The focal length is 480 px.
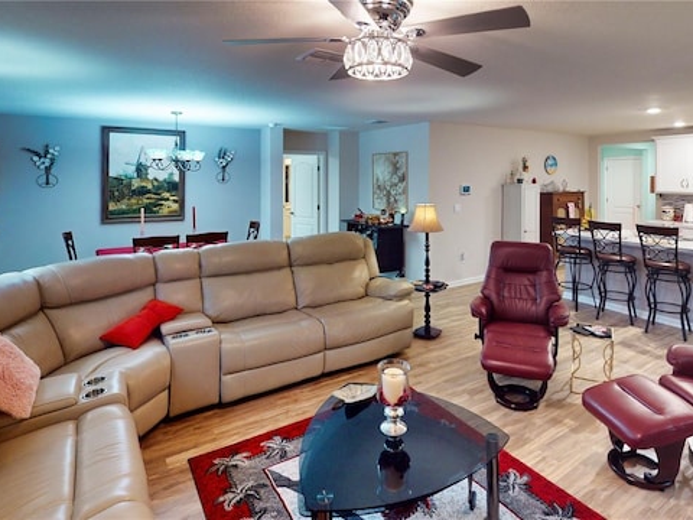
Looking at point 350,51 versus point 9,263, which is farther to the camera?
point 9,263

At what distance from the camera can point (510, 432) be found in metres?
2.94

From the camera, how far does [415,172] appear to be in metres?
7.08

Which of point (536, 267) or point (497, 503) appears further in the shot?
point (536, 267)

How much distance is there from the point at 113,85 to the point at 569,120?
18.1 feet

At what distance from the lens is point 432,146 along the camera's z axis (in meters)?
6.81

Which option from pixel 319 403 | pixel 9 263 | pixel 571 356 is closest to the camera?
pixel 319 403

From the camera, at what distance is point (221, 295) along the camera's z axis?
3903 mm

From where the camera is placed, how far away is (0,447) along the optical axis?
2.20 metres

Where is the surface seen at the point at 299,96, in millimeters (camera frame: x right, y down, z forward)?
(-449, -1611, 4789)

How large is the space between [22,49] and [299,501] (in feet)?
10.8

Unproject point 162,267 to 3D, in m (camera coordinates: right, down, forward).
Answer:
(-1.39, 0.06, 3.80)

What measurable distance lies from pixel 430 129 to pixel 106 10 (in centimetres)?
490

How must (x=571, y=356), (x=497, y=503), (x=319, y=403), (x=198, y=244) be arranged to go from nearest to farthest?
(x=497, y=503) < (x=319, y=403) < (x=571, y=356) < (x=198, y=244)

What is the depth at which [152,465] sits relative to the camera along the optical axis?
2.77 m

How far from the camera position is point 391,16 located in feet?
6.66

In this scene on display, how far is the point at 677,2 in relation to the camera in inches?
88.0

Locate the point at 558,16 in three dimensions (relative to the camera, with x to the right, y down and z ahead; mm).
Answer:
(1126, -1293, 2478)

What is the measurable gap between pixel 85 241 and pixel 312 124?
3.57 m

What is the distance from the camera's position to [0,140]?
6424mm

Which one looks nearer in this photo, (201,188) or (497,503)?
(497,503)

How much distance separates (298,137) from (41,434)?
6.90 m

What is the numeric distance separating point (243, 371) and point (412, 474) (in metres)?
1.79
